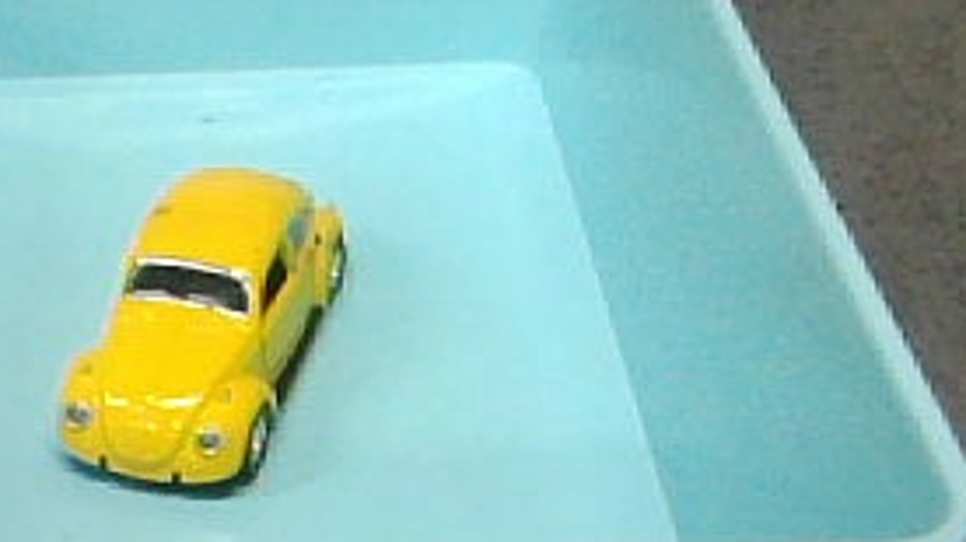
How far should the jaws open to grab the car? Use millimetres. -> 44 mm
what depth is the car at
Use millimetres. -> 391 mm
